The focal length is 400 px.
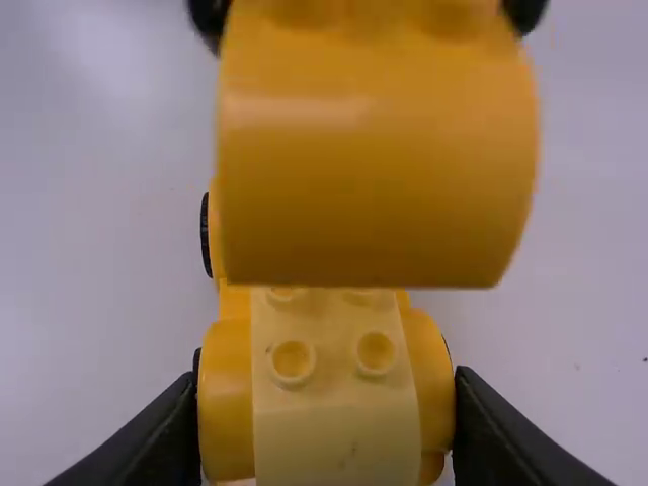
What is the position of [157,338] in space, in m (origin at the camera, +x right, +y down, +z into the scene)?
(-0.050, 0.027, 0.118)

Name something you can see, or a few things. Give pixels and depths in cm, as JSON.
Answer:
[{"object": "yellow car", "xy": [333, 390], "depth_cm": 7.1}]

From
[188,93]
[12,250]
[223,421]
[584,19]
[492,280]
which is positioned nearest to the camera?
[492,280]

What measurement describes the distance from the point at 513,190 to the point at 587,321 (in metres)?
0.115

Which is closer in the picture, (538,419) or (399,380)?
(399,380)

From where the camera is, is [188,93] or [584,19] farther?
[584,19]

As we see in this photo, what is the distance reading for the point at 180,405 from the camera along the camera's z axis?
72 mm

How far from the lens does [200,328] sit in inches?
4.72

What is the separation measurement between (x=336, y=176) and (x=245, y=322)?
5.1 cm

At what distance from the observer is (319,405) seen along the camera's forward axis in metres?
0.070

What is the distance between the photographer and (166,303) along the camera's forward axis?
0.124 meters

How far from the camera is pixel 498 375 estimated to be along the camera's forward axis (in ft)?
0.385

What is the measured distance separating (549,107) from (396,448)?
182 mm

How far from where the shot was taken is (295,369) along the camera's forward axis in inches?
2.86

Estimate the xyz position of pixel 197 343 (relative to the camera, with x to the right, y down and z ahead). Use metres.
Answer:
(-0.038, 0.028, 0.117)

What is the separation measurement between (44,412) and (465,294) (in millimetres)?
128

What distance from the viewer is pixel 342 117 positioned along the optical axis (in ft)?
0.122

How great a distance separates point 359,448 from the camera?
0.231ft
